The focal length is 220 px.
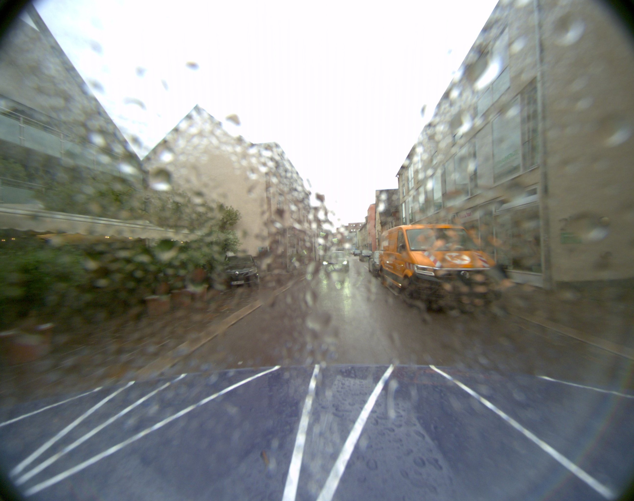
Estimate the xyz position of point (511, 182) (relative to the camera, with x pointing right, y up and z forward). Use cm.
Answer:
(667, 244, 769)

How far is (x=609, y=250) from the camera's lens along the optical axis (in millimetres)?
5953

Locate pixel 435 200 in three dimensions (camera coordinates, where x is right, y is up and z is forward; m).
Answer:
(7.89, 3.48, 14.93)

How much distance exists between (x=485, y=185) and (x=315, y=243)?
20.7 m

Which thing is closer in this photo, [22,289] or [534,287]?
[22,289]

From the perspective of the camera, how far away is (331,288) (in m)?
9.72

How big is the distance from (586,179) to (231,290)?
1172 cm

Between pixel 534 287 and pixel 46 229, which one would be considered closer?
pixel 46 229

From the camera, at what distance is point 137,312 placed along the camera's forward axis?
663 centimetres

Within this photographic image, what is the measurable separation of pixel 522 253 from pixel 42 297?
38.3 feet

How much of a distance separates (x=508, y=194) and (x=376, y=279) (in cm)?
649

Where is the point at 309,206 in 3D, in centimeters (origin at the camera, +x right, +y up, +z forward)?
(-99, 544, 2617)

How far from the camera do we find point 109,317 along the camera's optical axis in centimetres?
585

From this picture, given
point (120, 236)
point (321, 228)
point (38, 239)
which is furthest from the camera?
point (321, 228)

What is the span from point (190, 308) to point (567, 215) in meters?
11.0

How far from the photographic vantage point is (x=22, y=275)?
3143mm

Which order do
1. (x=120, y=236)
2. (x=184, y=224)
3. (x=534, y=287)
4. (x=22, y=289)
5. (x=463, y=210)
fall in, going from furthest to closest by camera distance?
(x=463, y=210), (x=184, y=224), (x=534, y=287), (x=120, y=236), (x=22, y=289)

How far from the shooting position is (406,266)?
19.5ft

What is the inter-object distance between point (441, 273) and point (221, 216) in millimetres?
11969

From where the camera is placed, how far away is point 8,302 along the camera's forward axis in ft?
9.36

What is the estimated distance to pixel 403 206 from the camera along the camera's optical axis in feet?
80.9

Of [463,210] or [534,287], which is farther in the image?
[463,210]

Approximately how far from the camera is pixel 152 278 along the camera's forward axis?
5353mm
